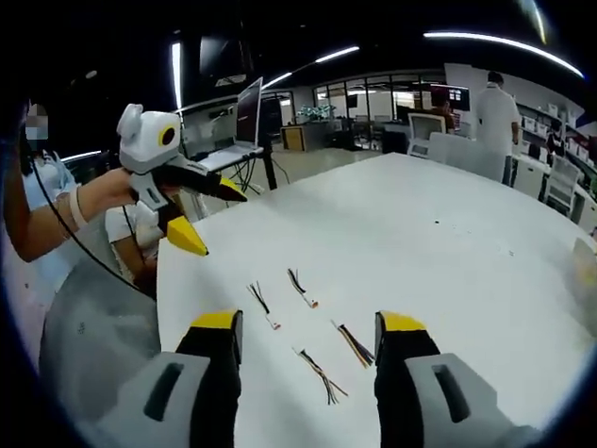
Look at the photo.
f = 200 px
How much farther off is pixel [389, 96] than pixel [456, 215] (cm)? 331.0
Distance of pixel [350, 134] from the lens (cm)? 443.6
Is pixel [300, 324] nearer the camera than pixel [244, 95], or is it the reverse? pixel [300, 324]
